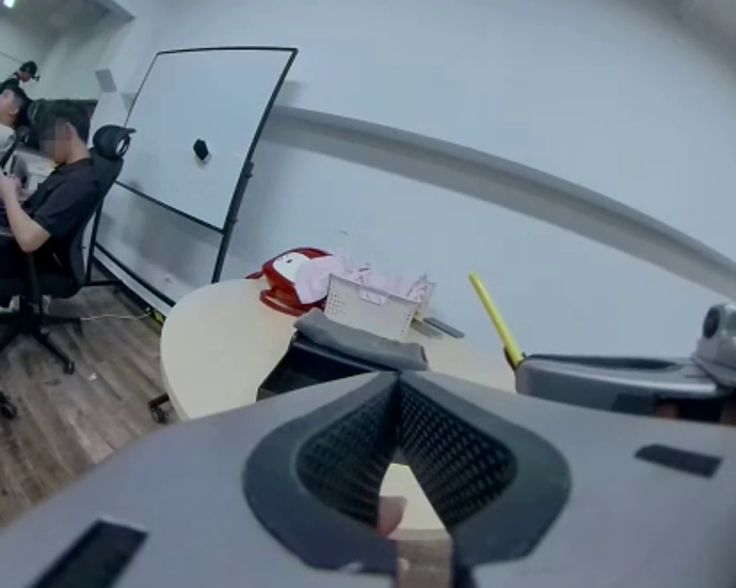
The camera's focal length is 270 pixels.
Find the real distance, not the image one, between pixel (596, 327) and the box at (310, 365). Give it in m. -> 1.257 m
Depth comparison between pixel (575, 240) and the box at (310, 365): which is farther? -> pixel (575, 240)
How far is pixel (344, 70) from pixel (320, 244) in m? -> 0.851 m
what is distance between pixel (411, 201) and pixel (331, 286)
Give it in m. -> 0.634 m
